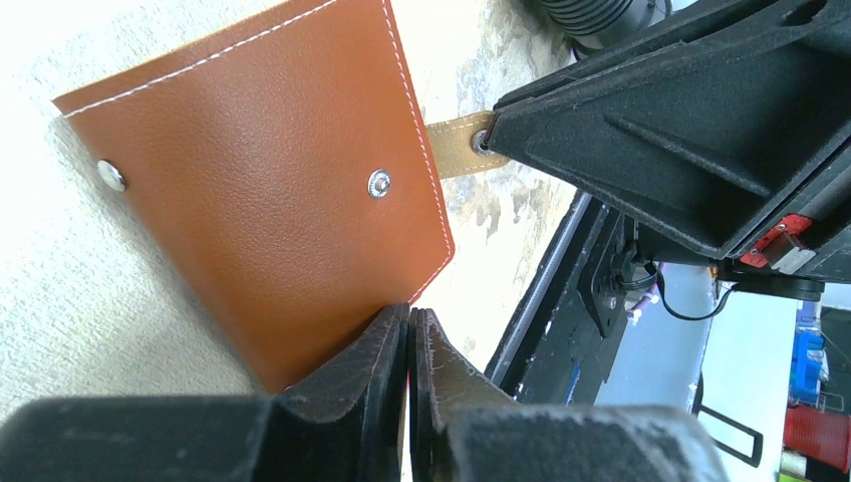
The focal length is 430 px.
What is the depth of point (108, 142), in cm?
8.1
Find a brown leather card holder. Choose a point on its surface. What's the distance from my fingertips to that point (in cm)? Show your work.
Where the fingertips would meet: at (408, 316), depth ≈ 14.8 cm
Brown leather card holder: at (246, 130), depth ≈ 9.5 cm
Forward = object depth - fingertip depth = 9.5 - 14.8 = -5.3 cm
Right of the fingertips ≈ -3.3 cm
Down from the fingertips ≈ -5.0 cm
Straight-line distance = sqrt(forward^2 + right^2 + down^2) = sqrt((-5.3)^2 + (-3.3)^2 + (-5.0)^2) = 8.0 cm
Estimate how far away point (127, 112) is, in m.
0.080
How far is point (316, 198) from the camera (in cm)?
11.2
